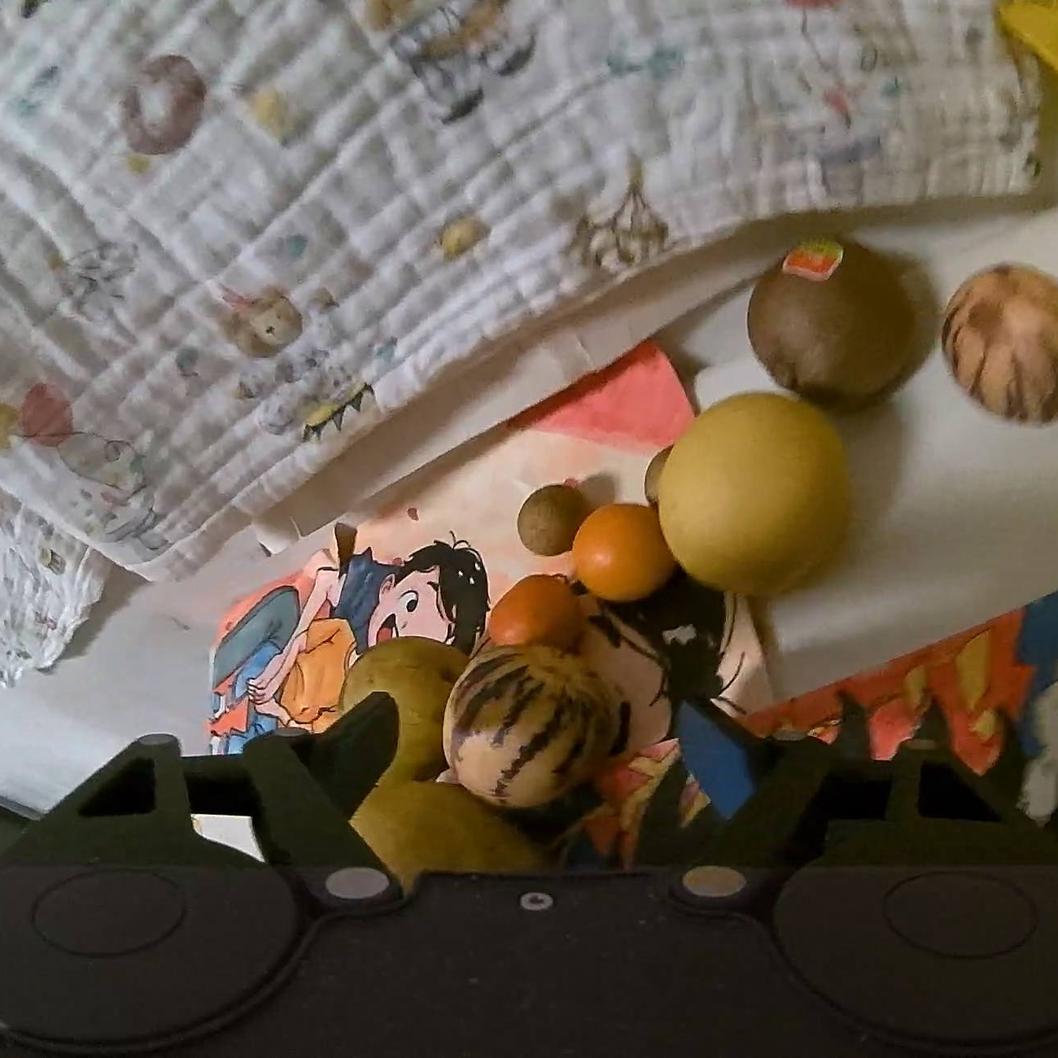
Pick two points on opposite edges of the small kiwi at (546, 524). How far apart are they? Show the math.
Physical span ~ 3.0 cm
Edges: (533, 553), (566, 485)
Span in pixels = sqrt((566 - 533)**2 + (553 - 485)**2) = 76 px
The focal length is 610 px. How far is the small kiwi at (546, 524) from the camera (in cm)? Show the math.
Depth = focal length * physical span / span in pixels = 610 * 3.0 / 76 = 24.1 cm
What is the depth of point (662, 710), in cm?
18.8
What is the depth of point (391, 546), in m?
0.32
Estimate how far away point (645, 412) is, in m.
0.24
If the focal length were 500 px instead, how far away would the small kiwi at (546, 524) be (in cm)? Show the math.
Depth = focal length * physical span / span in pixels = 500 * 3.0 / 76 = 19.7 cm
